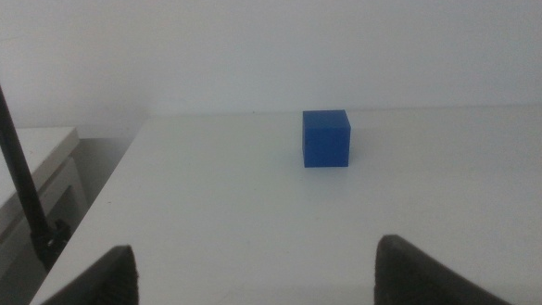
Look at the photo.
Relative to the end effector, the blue cube at <326, 125> falls on the right.
Along the gripper's pointing direction, the blue cube at <326, 125> lies ahead of the fingertips by 338 millimeters.
In this image, the thin black pole at <34, 220> sits on the gripper's left.
Relative to the camera, the thin black pole at <34, 220> sits at a depth of 458 millimeters.
